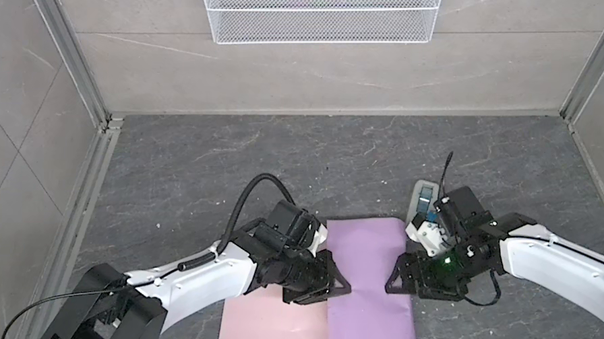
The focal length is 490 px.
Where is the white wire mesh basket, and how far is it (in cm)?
(245, 7), 95.2 cm
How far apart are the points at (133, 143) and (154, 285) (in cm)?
74.1
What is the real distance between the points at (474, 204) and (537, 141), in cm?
54.1
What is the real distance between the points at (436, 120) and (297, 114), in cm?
34.6
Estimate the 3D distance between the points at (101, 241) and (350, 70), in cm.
66.5
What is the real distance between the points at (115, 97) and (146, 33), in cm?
22.1
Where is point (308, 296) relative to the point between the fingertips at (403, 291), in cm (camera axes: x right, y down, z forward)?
-16.8, -1.7, -9.0
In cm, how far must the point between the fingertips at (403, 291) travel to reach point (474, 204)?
22.8
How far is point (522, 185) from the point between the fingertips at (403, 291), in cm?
41.8
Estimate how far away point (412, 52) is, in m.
1.121
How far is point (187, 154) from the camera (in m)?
1.157
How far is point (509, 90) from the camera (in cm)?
121.3
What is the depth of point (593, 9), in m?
1.043
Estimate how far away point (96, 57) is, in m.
1.139
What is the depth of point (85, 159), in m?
1.213
